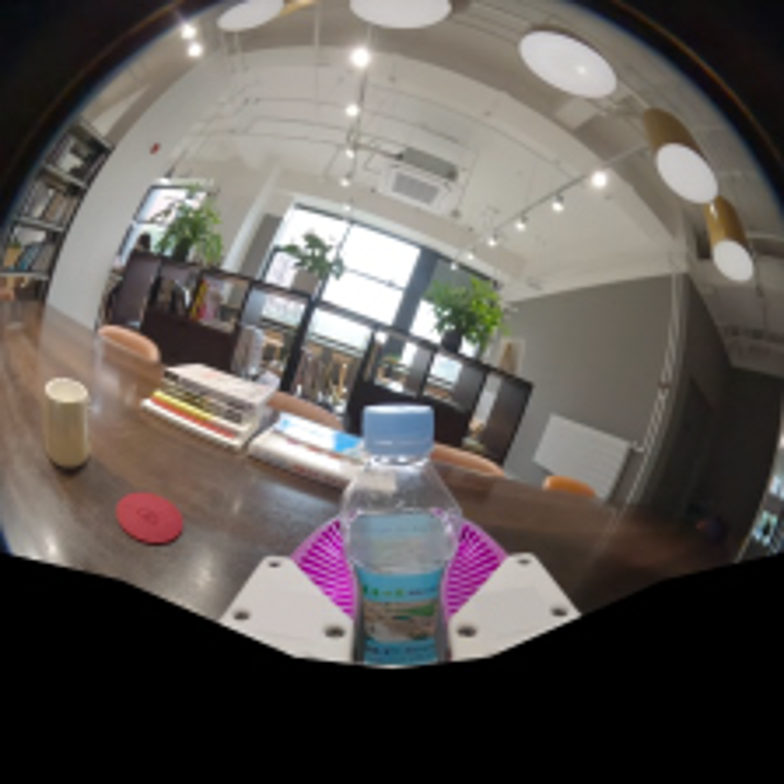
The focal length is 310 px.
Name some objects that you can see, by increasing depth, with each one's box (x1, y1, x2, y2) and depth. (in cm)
1. book stack: [140, 364, 276, 452], 53.2 cm
2. book stack: [248, 413, 364, 490], 57.4 cm
3. orange chair: [266, 392, 343, 430], 94.2 cm
4. orange chair: [430, 444, 504, 476], 104.7 cm
5. orange chair: [542, 476, 595, 497], 119.4 cm
6. green potted plant: [150, 189, 224, 266], 141.7 cm
7. green potted plant: [280, 231, 346, 294], 179.7 cm
8. green potted plant: [427, 276, 504, 354], 185.5 cm
9. white radiator: [536, 416, 630, 500], 286.2 cm
10. white air conditioner: [378, 147, 458, 214], 291.3 cm

